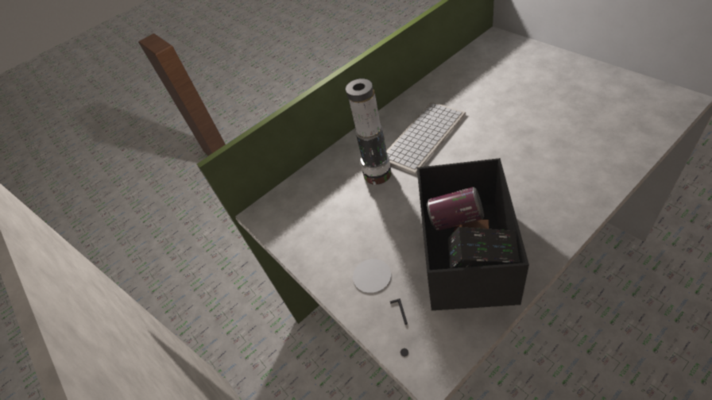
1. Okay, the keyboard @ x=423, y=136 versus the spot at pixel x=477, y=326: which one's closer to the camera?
the spot at pixel x=477, y=326
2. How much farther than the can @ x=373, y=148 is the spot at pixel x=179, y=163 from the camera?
1.49 meters
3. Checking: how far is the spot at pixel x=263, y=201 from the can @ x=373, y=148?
0.39 meters
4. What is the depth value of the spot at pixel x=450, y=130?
1.40 meters
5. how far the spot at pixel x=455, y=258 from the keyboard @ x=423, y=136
0.56 meters
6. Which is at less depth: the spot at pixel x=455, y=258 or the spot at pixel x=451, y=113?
the spot at pixel x=455, y=258
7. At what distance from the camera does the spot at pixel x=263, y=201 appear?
1.37 meters
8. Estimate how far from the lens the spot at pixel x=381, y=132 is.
1.21 meters
